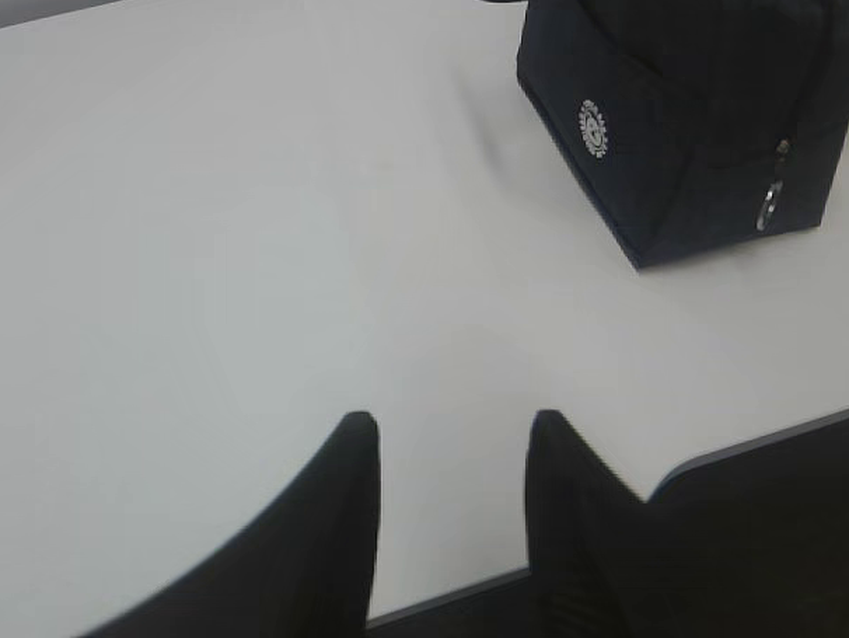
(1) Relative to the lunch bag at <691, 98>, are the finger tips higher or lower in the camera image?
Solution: lower
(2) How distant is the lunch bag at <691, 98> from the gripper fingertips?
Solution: 0.275 m
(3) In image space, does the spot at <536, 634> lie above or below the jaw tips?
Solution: below
